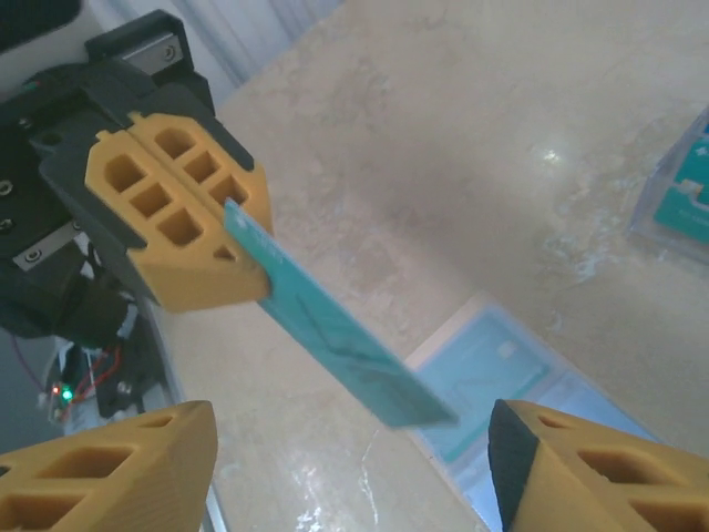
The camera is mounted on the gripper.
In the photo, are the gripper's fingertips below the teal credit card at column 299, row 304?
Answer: Yes.
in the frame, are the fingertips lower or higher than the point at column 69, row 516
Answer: The fingertips are higher in the frame.
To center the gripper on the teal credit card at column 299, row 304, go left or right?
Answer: To center on the teal credit card at column 299, row 304, the arm must translate left.
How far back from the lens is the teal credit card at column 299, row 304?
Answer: The depth at the teal credit card at column 299, row 304 is 0.133 meters.
